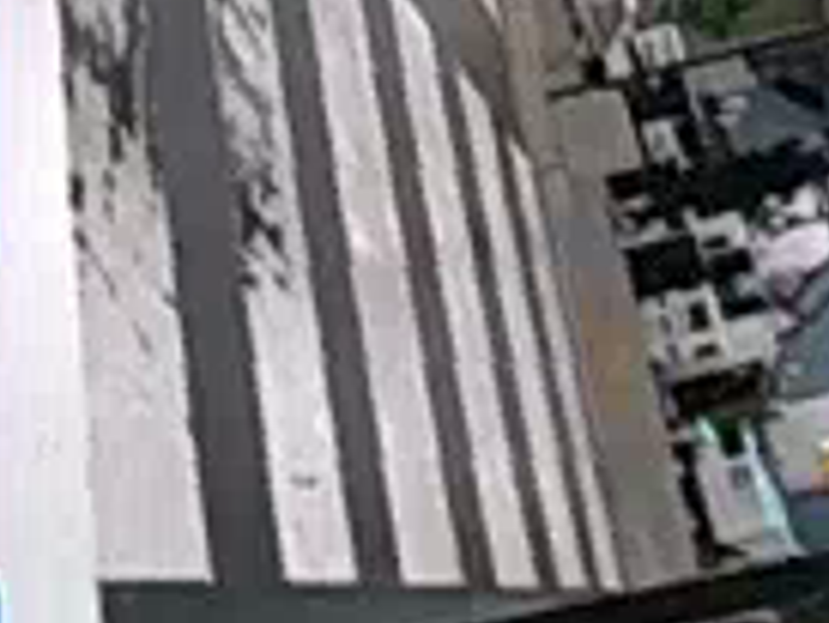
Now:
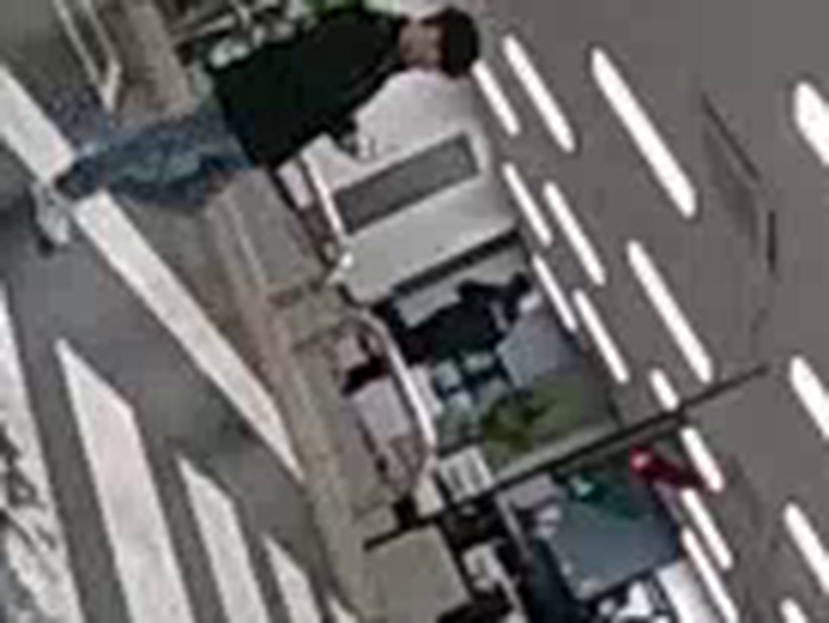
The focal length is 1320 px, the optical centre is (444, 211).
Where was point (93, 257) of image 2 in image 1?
out of view
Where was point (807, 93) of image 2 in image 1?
out of view
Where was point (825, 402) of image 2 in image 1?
out of view
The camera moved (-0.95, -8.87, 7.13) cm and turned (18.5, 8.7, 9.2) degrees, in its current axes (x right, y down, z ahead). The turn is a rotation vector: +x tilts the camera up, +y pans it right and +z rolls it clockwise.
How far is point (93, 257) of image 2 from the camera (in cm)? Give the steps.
In image 1: out of view, so can't triangulate
Depth ~ 486.4 cm
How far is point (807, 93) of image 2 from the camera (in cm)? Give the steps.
In image 1: out of view, so can't triangulate
Depth ~ 478.4 cm
